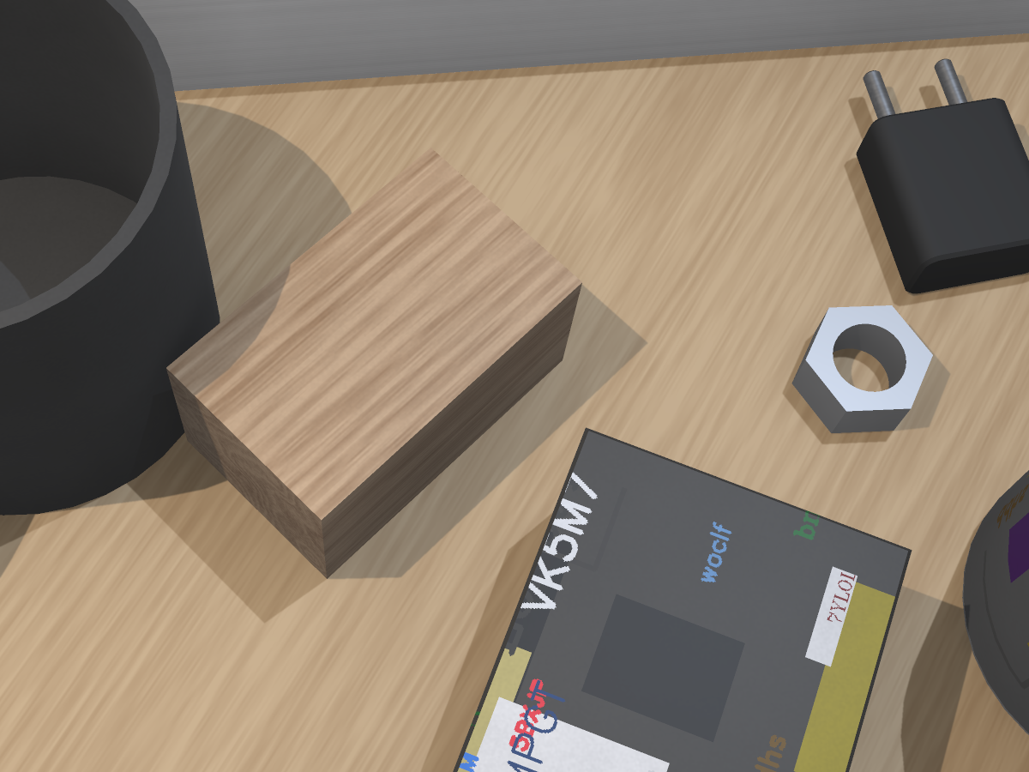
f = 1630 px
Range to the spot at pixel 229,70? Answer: 39.3 centimetres
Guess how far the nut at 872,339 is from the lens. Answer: 37.8 centimetres
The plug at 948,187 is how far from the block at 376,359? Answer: 14.5 centimetres
